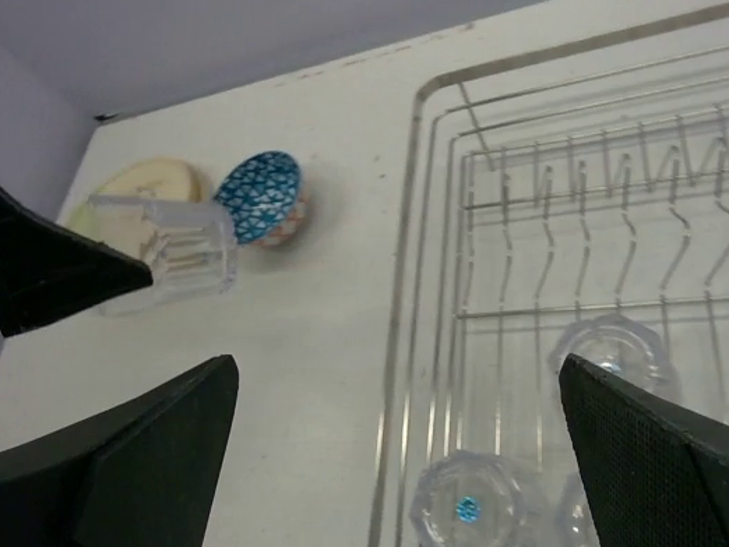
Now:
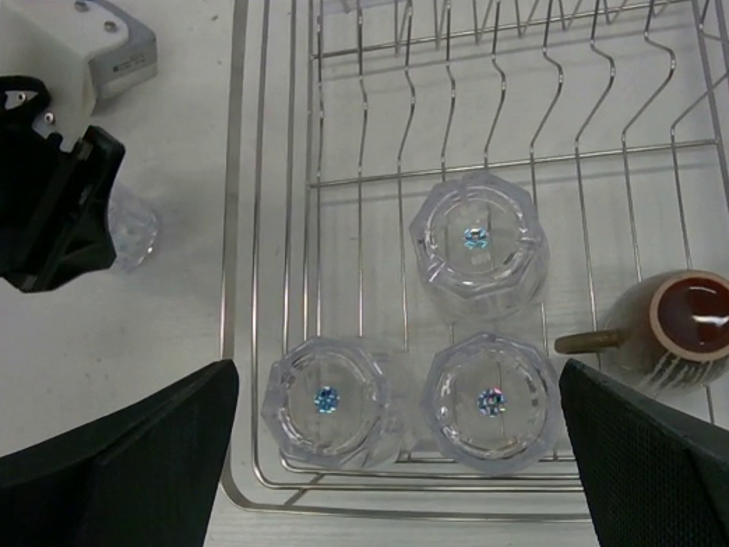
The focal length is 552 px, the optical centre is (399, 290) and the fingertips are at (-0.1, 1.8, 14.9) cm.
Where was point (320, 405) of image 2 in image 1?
[461, 513]
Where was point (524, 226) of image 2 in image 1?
[654, 364]
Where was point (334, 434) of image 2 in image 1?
[473, 542]
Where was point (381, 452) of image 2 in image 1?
out of view
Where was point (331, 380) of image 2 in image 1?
[473, 492]
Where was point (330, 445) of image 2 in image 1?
out of view
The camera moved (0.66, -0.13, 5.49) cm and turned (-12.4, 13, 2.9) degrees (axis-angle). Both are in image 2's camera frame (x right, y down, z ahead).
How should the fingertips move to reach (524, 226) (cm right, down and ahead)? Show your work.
Match in image 1: (654, 364)
Lens distortion: small, but the shift is too small to rely on once the turn is undone
Depth ~ 27.0 cm
Right of the camera = (x - centre x) * depth / focal length = (524 - 399) * 27.0 / 552 = 6.1 cm
Down from the camera = (y - centre y) * depth / focal length = (226 - 290) * 27.0 / 552 = -3.1 cm
Offset = (right, down, depth) - fingertips = (6.1, -3.1, 27.0) - (-0.1, 1.8, 14.9) = (6.2, -4.9, 12.1) cm
Between the fingers? no
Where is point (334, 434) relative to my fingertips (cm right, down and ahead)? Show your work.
Match in image 1: (473, 542)
Lens distortion: small
With the camera's turn undone = (473, 542) rotated by (12.4, -13, -2.9) degrees = (355, 407)
Shift in y = 407 - 434 = -27 px
Pixels from centre = 407 - 290 = 117 px
Depth = (focal length * move down - pixels from centre * move ahead) / shift = (552 * (-0.13) - 117 * 5.49) / (-27) = (-71.76 - 642.33) / (-27) = -714.09 / (-27) = 26.4 cm
Right of the camera = (x - centre x) * depth / focal length = (334 - 399) * 26.4 / 552 = -3.1 cm
Down from the camera = (y - centre y) * depth / focal length = (434 - 290) * 26.4 / 552 = 6.9 cm
Offset = (right, down, depth) - fingertips = (-3.1, 6.9, 26.4) - (-0.1, 1.8, 14.9) = (-3.0, 5.1, 11.5) cm
Between the fingers? no
